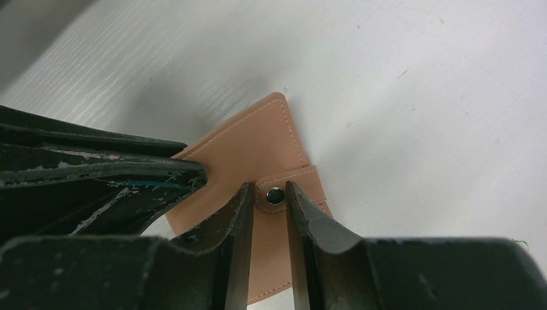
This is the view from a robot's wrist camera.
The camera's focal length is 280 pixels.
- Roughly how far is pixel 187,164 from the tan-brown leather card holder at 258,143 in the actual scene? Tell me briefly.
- roughly 1.5 inches
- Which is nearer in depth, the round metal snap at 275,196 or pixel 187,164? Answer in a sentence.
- Pixel 187,164 is in front.
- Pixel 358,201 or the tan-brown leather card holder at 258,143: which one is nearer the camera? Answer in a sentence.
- The tan-brown leather card holder at 258,143 is closer to the camera.
